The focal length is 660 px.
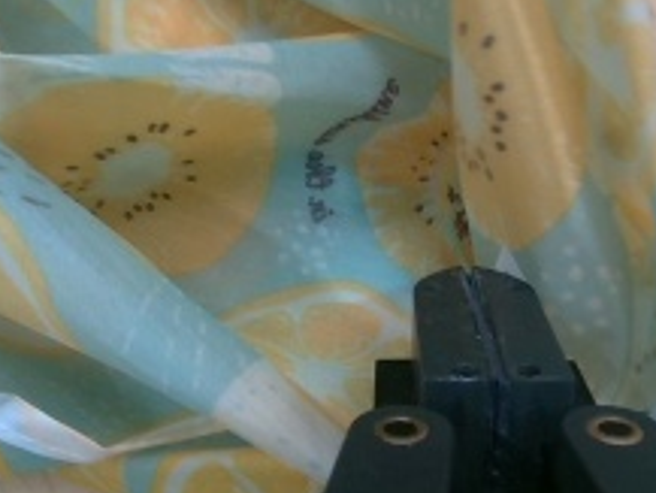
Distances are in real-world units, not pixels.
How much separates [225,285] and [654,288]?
0.079 metres

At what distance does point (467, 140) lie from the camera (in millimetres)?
103

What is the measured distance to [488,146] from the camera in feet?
0.325

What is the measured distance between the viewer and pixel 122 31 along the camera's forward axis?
150 millimetres

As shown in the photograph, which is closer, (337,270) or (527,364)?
(527,364)

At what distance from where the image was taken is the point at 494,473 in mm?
76

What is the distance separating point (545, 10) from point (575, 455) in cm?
8.1

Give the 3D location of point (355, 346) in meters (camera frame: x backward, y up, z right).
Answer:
(-0.121, -0.018, 0.005)

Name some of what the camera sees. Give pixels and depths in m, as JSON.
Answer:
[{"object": "bag", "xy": [222, 176], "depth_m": 0.133}]

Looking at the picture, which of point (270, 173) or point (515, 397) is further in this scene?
point (270, 173)

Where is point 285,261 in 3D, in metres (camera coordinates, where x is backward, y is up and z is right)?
(-0.133, -0.003, -0.008)

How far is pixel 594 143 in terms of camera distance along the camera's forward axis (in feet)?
0.316

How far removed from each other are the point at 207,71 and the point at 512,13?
0.059m

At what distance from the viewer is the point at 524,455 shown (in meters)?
0.075

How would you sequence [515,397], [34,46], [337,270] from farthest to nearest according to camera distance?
[34,46]
[337,270]
[515,397]

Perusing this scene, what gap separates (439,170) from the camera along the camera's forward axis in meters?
0.131

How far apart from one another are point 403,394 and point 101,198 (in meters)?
0.089

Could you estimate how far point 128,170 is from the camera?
0.144 m
